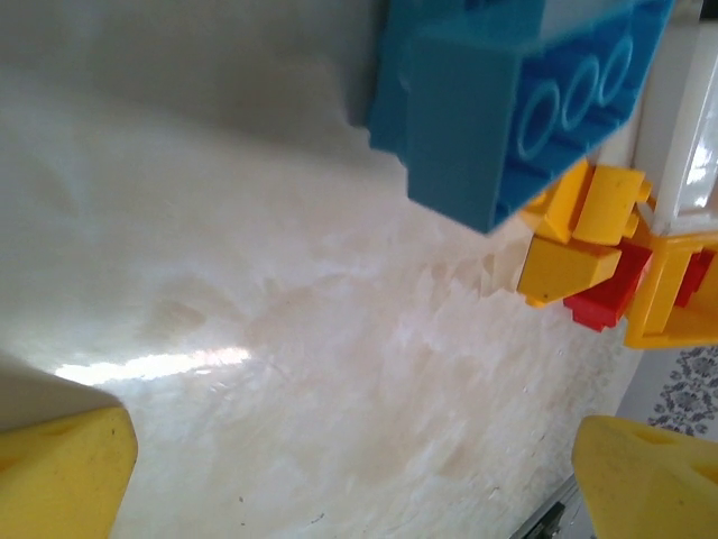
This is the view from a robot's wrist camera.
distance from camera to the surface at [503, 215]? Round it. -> 0.08 m
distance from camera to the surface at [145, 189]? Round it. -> 0.08 m
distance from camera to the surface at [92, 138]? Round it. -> 0.07 m
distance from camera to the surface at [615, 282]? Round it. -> 0.26 m
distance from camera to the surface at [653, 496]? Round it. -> 0.07 m
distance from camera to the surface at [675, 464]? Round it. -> 0.07 m
